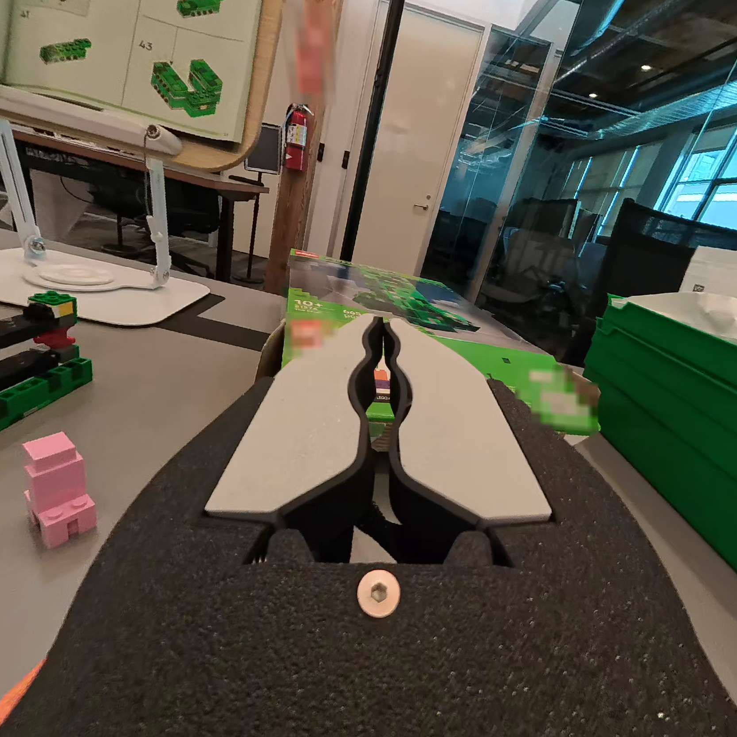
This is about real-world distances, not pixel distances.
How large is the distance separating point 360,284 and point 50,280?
12.16 inches

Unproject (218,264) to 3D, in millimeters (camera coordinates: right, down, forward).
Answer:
(-800, -569, 1920)

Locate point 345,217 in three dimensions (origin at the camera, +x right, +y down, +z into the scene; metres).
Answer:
(-0.228, -1.584, 3.622)

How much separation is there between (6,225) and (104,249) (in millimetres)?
687

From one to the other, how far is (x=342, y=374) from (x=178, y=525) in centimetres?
4.8

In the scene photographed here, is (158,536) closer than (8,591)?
Yes

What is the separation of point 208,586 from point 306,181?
8.213 ft

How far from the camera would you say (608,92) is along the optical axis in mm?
3549

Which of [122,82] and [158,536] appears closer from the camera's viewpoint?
[158,536]

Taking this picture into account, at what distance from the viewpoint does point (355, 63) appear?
2.946 meters

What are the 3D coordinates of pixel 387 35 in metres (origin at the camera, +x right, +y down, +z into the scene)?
(0.068, -1.140, 1.142)

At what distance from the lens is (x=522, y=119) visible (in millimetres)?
3265

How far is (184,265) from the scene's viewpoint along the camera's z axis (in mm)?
2452

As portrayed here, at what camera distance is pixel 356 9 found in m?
2.785

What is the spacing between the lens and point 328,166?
3.301m

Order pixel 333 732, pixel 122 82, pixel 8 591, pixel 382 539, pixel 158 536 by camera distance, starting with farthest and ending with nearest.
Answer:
pixel 122 82 → pixel 382 539 → pixel 8 591 → pixel 158 536 → pixel 333 732

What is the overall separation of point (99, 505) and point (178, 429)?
0.062 meters

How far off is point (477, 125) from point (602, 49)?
49.37 inches

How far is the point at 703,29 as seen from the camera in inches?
104.21

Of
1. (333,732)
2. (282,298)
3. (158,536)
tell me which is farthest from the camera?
(282,298)

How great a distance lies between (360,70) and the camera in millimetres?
2968

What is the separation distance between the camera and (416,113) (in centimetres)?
314.0

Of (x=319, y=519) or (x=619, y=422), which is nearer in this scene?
(x=319, y=519)
